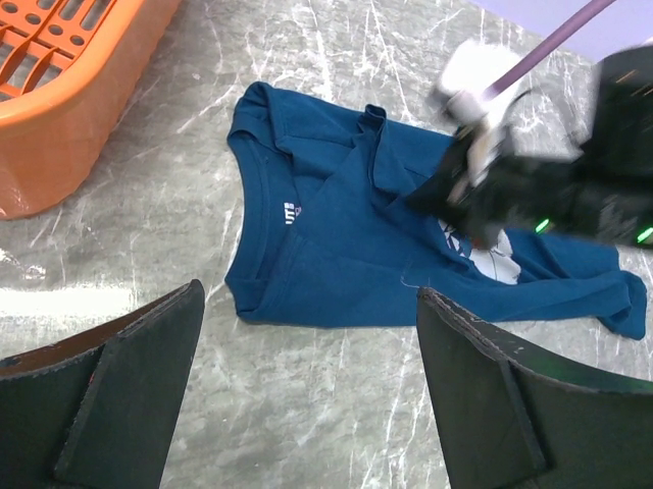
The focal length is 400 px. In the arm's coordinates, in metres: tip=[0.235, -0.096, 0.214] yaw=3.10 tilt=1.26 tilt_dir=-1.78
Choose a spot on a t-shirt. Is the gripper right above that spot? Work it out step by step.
T-shirt: pixel (337, 254)
Spot straight below the gripper: (201, 343)
Error right in the image: about 0.114 m
Error up in the image: about 0.090 m
Image right, in the arm's axes = (cos(yaw), sin(yaw)) = (cos(3.10), sin(3.10)) = (-0.999, 0.042)
Image up, in the arm's axes = (-sin(yaw), cos(yaw)) = (-0.042, -0.999)
Move = error right * image right + error up * image up = 0.114 * (-0.999, 0.042) + 0.090 * (-0.042, -0.999) = (-0.118, -0.085) m
Target = tip + move = (0.235, -0.096) + (-0.118, -0.085) = (0.117, -0.181) m
Distance to move = sqrt((-0.118)^2 + (-0.085)^2) = 0.145 m
Lined up (within 0.02 m)? 0.145 >= 0.02, so no
